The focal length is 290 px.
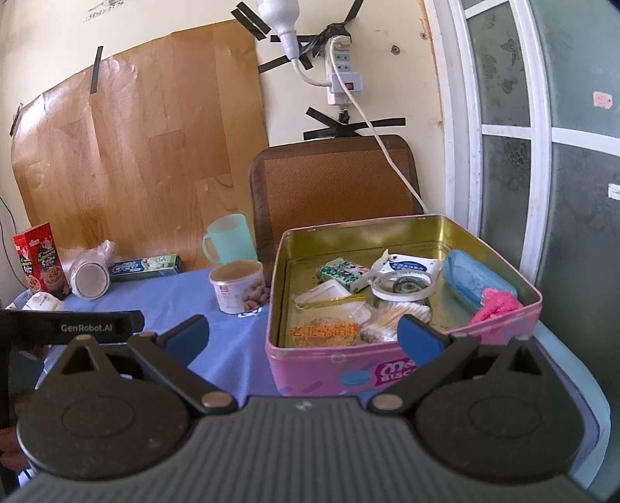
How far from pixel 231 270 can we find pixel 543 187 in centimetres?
50.4

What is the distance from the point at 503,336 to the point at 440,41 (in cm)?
61.2

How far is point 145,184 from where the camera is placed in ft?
1.90

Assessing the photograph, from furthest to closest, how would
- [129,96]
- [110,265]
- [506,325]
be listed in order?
[110,265] → [129,96] → [506,325]

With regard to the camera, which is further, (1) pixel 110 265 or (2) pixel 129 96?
(1) pixel 110 265

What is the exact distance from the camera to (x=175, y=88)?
1.645 ft

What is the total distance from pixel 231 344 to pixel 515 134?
0.59 metres

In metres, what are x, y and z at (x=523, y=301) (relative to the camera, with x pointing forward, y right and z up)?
(0.254, 0.255, -0.063)

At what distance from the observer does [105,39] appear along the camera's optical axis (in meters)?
0.43

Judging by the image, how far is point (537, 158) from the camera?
313 mm

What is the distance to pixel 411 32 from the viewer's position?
1.612ft

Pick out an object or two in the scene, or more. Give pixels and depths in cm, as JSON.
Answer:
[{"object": "pink biscuit tin", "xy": [337, 367], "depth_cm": 23.4}, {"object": "tape roll", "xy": [403, 286], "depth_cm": 37.8}, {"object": "pink fluffy cloth", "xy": [494, 305], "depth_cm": 25.0}]

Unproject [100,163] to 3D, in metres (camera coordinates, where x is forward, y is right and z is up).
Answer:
(0.543, -0.480, 0.202)

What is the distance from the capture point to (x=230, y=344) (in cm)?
33.3

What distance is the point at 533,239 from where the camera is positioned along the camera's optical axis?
1.174ft

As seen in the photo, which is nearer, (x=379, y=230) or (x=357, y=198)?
(x=379, y=230)

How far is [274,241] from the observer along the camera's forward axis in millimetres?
612

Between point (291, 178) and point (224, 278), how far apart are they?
26.6 centimetres
